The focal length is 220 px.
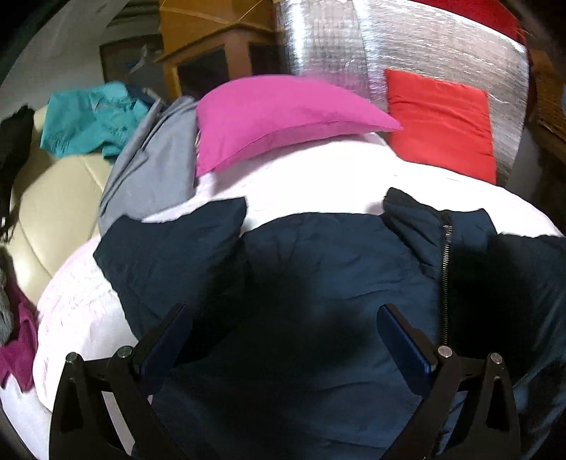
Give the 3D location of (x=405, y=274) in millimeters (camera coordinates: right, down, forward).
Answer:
(122, 32, 190)

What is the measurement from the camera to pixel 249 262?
219 millimetres

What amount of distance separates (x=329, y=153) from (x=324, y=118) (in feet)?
0.239

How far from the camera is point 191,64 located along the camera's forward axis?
0.564 metres

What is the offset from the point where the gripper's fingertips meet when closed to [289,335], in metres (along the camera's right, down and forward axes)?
(0.006, 0.041, 0.034)

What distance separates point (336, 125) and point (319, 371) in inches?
14.38

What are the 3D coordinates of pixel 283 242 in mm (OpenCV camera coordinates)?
(0, 1, 235)

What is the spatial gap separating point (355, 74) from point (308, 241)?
28.88 inches

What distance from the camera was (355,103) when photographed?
0.328 metres

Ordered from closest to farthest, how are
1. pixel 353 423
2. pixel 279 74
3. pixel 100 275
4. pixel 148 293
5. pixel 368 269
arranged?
pixel 353 423, pixel 148 293, pixel 368 269, pixel 100 275, pixel 279 74

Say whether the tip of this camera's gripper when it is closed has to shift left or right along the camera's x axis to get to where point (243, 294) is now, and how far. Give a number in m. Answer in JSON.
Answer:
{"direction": "left", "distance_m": 0.035}

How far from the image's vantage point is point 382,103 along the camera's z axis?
596mm

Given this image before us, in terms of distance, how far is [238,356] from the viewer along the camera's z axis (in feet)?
0.506

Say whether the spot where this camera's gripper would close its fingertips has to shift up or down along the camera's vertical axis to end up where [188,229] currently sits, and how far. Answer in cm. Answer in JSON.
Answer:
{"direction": "up", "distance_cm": 4.7}

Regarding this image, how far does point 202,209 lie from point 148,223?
0.510ft

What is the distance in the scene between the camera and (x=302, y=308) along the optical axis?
180 millimetres

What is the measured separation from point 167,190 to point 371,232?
1.289 ft

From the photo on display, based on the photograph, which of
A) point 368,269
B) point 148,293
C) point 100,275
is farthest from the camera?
point 100,275

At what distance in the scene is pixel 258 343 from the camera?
0.161m

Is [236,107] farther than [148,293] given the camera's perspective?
Yes

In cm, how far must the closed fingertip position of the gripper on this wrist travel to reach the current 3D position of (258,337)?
5.9

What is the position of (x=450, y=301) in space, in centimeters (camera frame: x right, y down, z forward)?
(16.3, 5.8, 16.0)

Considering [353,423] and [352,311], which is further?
[352,311]

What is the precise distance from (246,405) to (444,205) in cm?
38.5

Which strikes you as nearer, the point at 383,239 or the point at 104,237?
the point at 383,239

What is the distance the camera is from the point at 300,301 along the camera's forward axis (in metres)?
0.184

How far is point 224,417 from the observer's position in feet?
0.385
